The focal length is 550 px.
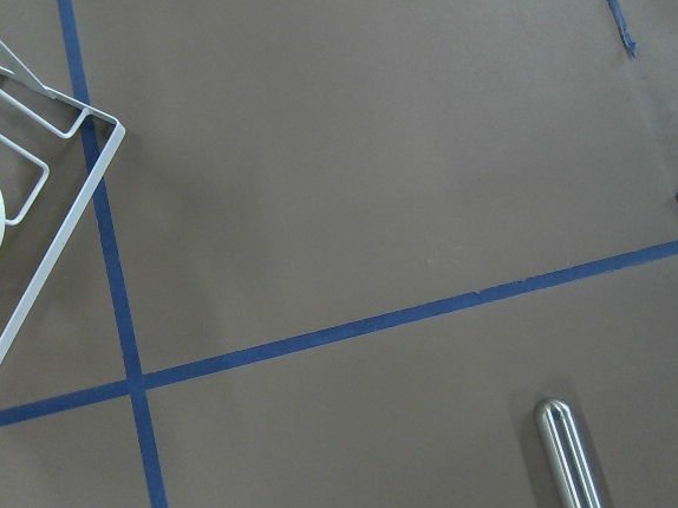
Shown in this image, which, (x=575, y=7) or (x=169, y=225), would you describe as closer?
(x=169, y=225)

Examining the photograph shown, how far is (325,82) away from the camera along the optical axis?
1.310 ft

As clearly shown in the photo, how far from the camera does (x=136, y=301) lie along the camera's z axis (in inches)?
14.36

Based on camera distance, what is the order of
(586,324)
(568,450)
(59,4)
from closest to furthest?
(568,450) → (586,324) → (59,4)

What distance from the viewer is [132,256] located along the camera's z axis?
1.214 ft

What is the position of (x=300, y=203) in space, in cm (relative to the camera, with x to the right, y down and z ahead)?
(-2.7, -3.5, 38.2)

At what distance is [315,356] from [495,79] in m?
0.240

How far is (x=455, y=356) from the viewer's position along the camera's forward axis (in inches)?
14.46

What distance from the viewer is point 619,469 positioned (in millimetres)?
358

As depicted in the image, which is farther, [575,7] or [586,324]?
[575,7]

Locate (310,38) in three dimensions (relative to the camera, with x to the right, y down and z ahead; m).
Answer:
(-0.021, -0.158, 0.405)

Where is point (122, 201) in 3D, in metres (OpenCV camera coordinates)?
(-0.147, -0.036, 0.377)

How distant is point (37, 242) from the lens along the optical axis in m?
0.368

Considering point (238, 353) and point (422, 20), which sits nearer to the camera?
point (238, 353)

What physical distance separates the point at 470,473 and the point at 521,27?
323 millimetres

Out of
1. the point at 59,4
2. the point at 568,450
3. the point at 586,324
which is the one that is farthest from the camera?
the point at 59,4

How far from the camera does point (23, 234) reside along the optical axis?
1.209 feet

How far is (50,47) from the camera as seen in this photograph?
0.394m

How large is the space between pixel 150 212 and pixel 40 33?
155 mm

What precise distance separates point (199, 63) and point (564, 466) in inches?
14.59

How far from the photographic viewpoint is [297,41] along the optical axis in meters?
0.404

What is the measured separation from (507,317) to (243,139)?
0.220m

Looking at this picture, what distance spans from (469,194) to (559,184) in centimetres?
6.6
